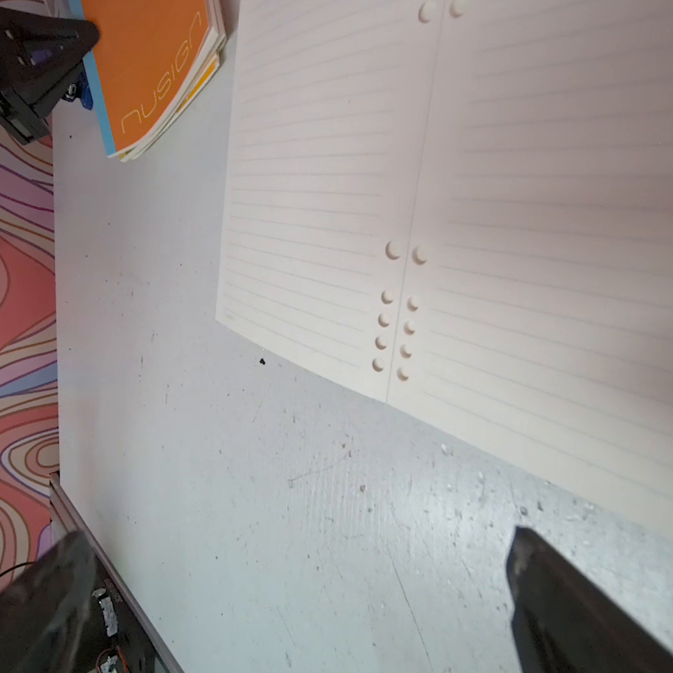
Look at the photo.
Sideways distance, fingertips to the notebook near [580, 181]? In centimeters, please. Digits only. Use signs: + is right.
9
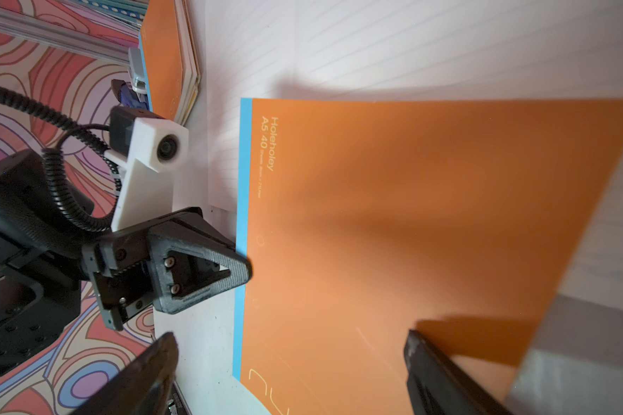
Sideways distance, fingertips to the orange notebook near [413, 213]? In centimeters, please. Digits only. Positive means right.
5
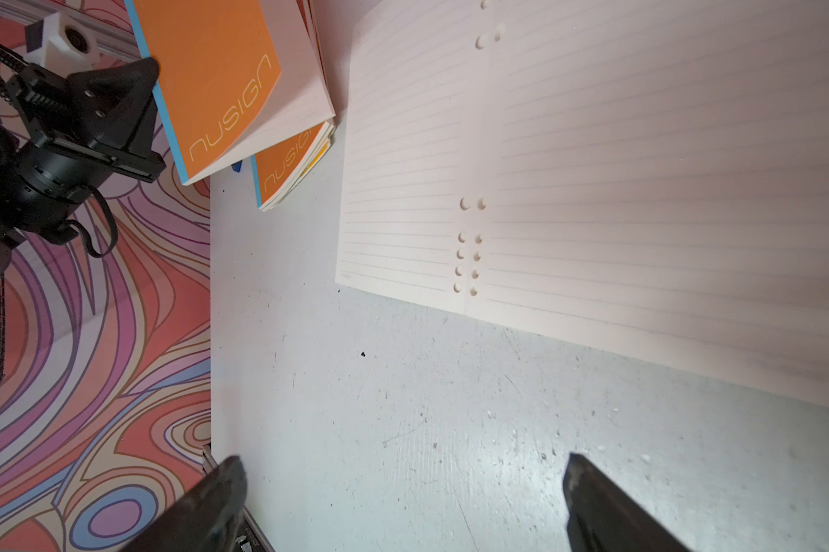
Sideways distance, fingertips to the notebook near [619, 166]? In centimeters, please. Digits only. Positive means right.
9
